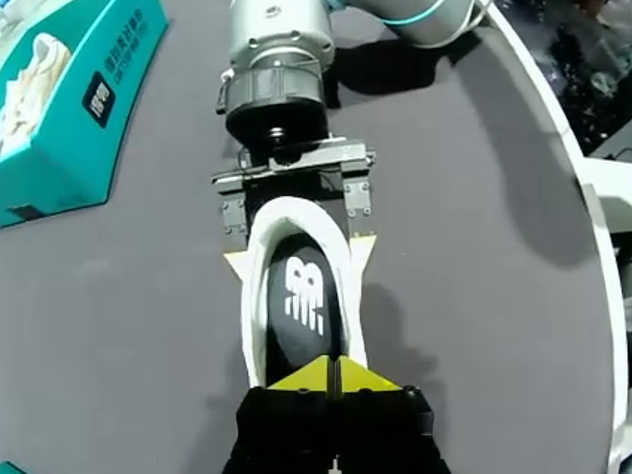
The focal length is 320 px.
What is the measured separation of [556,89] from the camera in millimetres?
1249

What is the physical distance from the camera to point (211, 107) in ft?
1.175

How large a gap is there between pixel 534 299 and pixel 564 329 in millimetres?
58

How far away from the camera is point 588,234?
29.2 cm

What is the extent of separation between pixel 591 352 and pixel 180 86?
24.94 inches

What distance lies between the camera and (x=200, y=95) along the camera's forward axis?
0.366 m

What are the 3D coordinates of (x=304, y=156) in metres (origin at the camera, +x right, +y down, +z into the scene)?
(-0.010, -0.062, 0.237)

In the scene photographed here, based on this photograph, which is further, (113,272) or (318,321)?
(113,272)

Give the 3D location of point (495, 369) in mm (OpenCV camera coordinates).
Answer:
(174, 131, 254)

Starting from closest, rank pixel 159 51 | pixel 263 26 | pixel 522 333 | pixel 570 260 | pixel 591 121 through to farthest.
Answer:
pixel 263 26, pixel 522 333, pixel 570 260, pixel 159 51, pixel 591 121

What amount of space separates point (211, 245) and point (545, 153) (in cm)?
42.4

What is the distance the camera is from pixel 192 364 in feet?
0.880

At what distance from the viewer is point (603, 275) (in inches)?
10.82

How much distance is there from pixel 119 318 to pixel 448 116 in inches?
17.51

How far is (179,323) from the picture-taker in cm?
28.1

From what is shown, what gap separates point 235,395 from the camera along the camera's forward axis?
259 millimetres

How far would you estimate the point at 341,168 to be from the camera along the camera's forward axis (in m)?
0.241

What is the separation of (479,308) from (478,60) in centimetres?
37.1

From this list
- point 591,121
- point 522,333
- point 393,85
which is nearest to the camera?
point 522,333

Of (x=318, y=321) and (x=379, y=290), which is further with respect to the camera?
(x=379, y=290)

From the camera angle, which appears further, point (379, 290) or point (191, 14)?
point (191, 14)

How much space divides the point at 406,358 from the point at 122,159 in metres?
0.401

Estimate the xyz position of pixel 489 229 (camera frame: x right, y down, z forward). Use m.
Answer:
(0.183, -0.009, 0.298)
